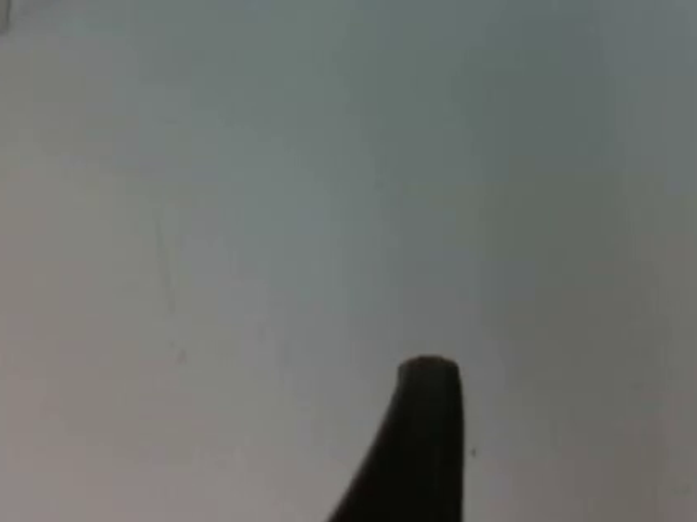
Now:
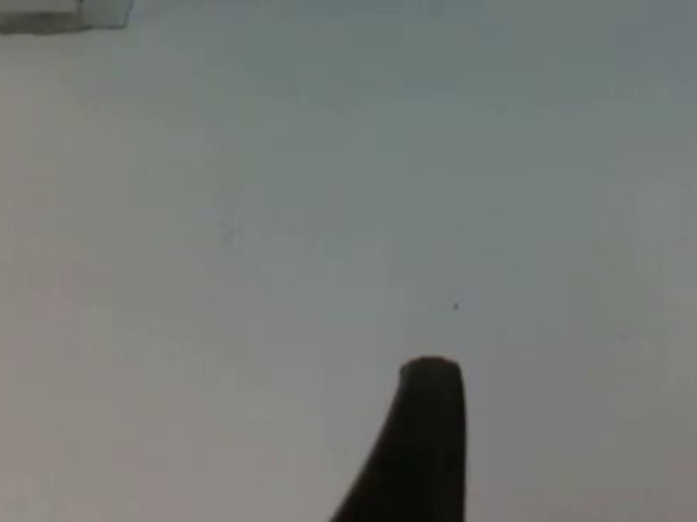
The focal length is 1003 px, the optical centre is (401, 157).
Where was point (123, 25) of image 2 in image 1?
[3, 29]
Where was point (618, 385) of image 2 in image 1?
out of view
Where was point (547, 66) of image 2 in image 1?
[570, 69]
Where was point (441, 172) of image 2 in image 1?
[440, 248]
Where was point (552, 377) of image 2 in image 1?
out of view
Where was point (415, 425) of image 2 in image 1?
on the gripper
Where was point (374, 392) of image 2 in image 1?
out of view
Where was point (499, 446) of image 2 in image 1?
out of view
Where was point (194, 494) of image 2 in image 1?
out of view
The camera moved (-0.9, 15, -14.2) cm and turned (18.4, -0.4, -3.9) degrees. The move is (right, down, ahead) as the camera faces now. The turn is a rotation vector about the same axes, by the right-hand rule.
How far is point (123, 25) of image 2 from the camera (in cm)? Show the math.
Same point in image 1: (3, 29)
Lens distortion: small
With the camera's turn undone = (3, 29) rotated by (-18.4, 0.4, 3.9) degrees = (7, 327)
Parallax in y = 327 - 25 = 302 px
Pixels from centre = 327 - 157 = 170 px
Depth = (focal length × move down - pixels from centre × move ahead) / parallax = (1003 × 15 - 170 × (-14.2)) / 302 = (15045 - (-2414)) / 302 = 17459 / 302 = 57.8 cm
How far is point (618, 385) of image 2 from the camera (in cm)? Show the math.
Same point in image 1: out of view, so can't triangulate
Estimated depth ≈ 42.4 cm
